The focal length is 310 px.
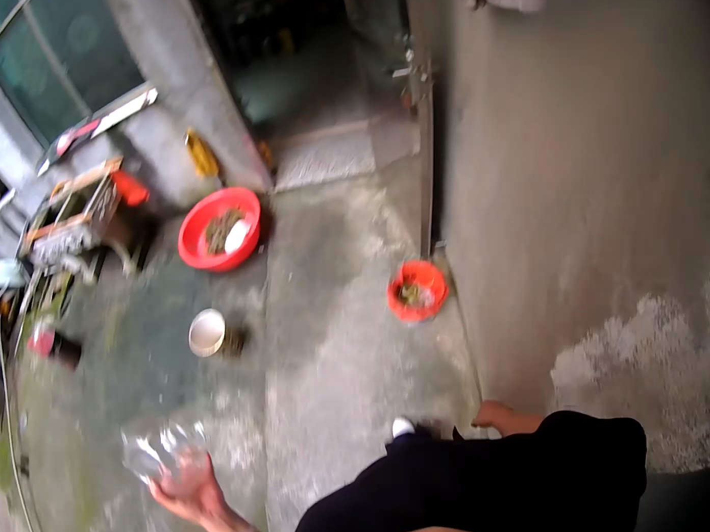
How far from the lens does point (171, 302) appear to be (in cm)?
183.3

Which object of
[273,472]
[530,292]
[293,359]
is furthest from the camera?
[293,359]

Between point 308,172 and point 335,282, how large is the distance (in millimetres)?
905

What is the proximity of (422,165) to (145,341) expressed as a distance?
1.94m

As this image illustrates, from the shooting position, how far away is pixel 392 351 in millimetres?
1415

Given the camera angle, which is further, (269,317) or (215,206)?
(215,206)

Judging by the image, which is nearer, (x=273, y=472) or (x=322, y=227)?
(x=273, y=472)

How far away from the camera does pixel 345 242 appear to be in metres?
1.81

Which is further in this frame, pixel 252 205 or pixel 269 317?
pixel 252 205

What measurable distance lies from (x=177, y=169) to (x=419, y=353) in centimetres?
186.0

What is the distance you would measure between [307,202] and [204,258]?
0.76 meters

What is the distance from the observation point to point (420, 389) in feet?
4.20

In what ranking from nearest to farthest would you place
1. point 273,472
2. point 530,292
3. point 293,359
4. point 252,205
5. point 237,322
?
1. point 530,292
2. point 273,472
3. point 293,359
4. point 237,322
5. point 252,205

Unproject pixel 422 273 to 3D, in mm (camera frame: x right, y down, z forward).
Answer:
(297, 33, 1360)

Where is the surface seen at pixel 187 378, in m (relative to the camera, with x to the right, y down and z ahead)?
(-0.930, 0.642, 1.493)

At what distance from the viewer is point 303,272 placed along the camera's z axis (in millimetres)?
1738

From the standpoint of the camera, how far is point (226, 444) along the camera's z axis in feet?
4.10

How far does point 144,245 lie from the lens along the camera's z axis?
6.573ft

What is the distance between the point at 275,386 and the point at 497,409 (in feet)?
3.73

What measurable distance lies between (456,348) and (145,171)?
2.18m

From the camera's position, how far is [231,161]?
1.85 metres

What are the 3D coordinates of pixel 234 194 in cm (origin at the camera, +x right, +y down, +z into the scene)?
(-81.5, -48.4, 197.9)

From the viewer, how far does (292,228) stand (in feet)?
6.29
